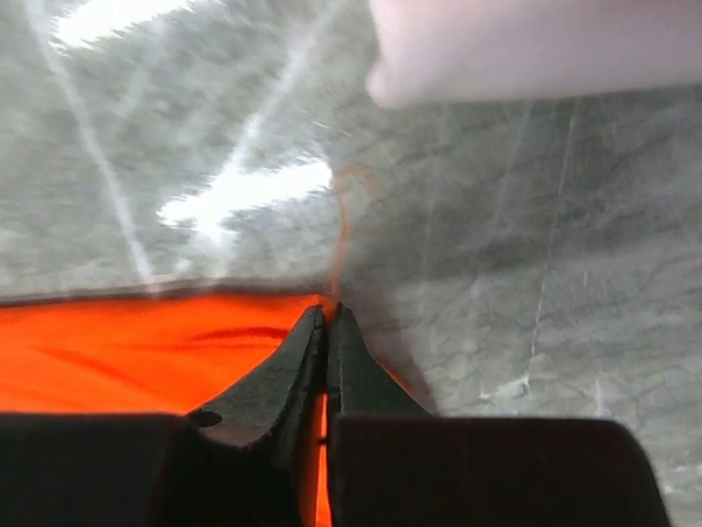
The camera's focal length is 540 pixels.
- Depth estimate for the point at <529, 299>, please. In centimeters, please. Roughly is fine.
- Roughly 15 cm.
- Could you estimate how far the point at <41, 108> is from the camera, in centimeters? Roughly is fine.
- Roughly 14 cm.
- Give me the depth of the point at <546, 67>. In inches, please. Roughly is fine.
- Roughly 3 in.
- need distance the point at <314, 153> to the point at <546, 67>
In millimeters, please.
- Roughly 63 mm.
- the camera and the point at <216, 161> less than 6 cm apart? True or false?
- False.
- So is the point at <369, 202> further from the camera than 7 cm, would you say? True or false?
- True.
